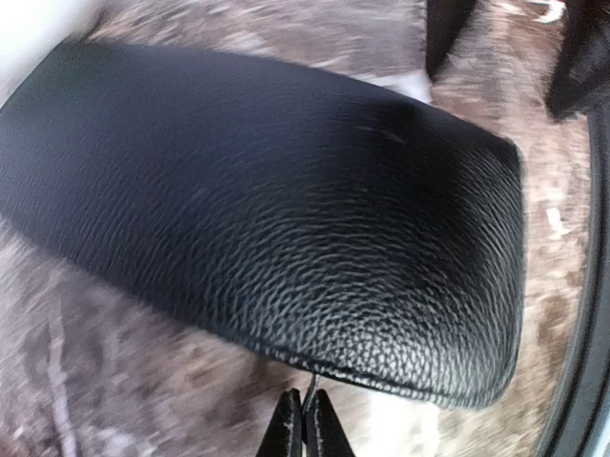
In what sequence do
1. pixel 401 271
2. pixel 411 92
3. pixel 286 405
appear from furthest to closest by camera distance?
pixel 411 92
pixel 401 271
pixel 286 405

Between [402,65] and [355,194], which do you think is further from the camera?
[402,65]

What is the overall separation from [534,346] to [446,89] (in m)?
0.127

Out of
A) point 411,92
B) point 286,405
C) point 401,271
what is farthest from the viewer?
point 411,92

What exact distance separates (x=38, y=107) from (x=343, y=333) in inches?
7.27

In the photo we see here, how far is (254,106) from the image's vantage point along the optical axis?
124 millimetres

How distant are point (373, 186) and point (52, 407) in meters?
0.180

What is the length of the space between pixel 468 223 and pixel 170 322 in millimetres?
124

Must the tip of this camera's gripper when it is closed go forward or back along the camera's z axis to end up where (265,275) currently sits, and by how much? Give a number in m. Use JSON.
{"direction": "forward", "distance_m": 0.020}

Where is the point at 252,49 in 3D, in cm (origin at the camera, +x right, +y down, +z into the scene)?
(-2.2, -8.7, 14.0)

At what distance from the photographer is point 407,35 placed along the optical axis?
0.141m

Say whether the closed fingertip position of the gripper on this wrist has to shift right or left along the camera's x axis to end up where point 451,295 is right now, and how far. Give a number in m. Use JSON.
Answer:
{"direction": "right", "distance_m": 0.055}

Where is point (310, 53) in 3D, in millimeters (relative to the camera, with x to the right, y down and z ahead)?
(6, -83, 139)

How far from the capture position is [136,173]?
0.117 metres

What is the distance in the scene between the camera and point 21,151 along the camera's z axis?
0.121 meters

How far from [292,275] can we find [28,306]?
0.439 ft

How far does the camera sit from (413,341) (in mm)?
107

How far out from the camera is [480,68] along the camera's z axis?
0.138m

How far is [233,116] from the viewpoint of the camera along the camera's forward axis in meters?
0.123

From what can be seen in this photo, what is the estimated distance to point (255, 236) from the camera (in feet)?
0.375

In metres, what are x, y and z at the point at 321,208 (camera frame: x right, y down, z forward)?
(0.009, -0.007, 0.115)

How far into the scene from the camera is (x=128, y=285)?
0.342 feet

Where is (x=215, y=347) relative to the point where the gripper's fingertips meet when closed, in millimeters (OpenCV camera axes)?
(-34, -9, 26)

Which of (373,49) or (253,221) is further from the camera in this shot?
(373,49)

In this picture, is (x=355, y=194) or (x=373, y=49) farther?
(x=373, y=49)

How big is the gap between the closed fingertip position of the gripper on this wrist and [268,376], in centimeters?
2.8

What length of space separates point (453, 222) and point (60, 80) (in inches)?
8.03
